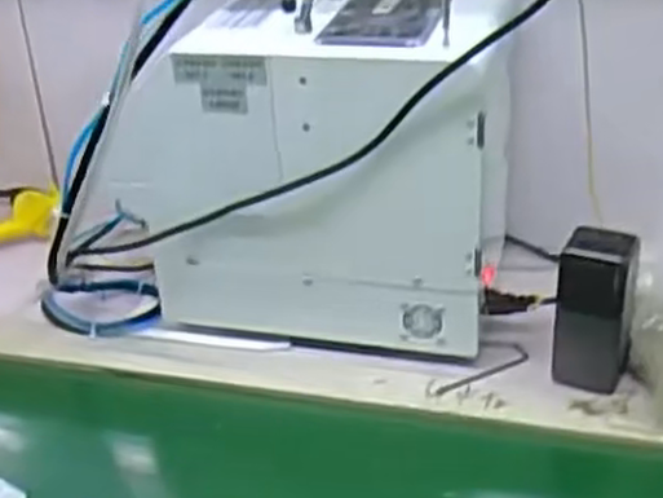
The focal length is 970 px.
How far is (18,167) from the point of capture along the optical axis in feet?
3.594

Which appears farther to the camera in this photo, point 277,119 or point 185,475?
point 185,475

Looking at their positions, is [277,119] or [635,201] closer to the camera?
[277,119]

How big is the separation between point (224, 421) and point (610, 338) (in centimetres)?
36.4

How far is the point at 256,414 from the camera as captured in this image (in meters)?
0.927

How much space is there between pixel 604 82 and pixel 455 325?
26.2cm

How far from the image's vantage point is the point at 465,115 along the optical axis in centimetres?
73.3

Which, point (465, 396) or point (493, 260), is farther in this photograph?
point (493, 260)

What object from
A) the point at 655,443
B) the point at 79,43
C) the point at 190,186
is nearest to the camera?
the point at 655,443

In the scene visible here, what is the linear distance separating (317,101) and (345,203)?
92 millimetres

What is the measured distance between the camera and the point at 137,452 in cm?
91.1

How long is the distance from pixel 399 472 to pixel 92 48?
1.909 feet

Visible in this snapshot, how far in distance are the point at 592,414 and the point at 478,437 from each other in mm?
151

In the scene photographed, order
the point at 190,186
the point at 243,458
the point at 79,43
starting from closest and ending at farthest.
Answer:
the point at 190,186
the point at 243,458
the point at 79,43

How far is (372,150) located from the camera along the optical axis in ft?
2.534

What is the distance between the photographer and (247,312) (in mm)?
877

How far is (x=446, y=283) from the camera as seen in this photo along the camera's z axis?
0.796m

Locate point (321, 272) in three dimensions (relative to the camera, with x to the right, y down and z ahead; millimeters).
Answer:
(-9, 20, 840)

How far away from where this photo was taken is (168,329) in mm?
933

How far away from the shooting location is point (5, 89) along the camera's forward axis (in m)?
1.067

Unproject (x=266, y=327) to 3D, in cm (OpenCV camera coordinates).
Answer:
(-6.0, 7.3, 89.4)

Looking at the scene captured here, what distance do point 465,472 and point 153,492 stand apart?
11.64 inches

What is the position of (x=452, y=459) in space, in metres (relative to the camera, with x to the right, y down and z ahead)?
(0.114, 0.198, 0.917)
